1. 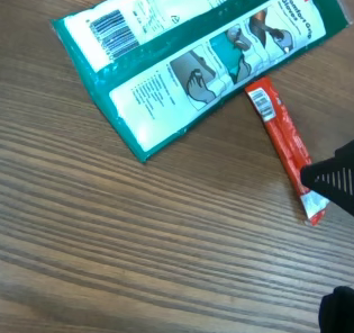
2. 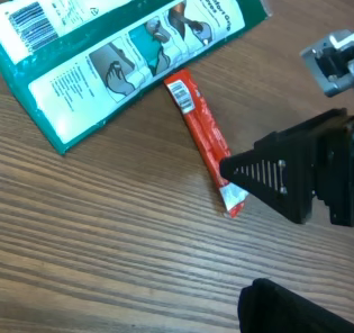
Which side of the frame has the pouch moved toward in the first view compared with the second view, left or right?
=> Right
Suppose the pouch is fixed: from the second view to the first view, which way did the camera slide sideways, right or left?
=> Left
